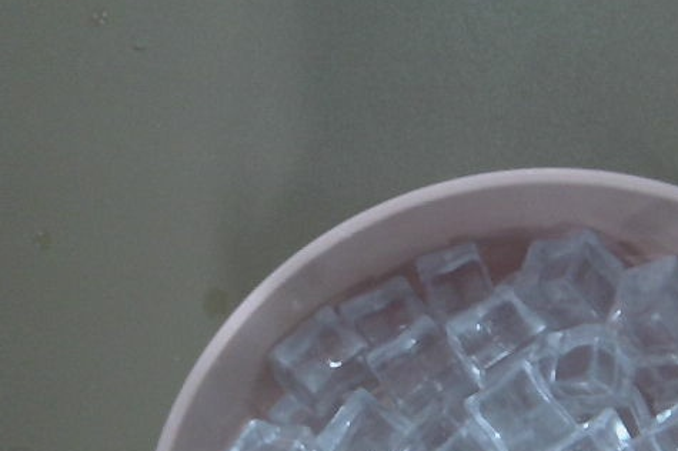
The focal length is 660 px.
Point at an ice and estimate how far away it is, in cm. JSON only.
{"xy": [454, 280], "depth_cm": 20.0}
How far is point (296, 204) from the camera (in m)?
0.257
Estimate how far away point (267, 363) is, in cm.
19.5
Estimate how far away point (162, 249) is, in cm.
26.1
